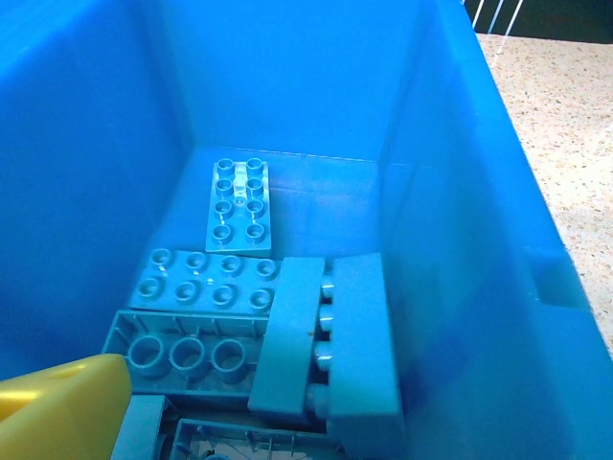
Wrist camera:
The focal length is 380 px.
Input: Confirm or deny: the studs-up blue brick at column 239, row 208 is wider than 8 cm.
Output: no
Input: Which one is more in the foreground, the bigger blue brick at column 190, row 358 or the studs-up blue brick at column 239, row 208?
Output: the bigger blue brick
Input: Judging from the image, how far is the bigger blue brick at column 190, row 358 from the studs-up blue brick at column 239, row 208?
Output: 78 mm
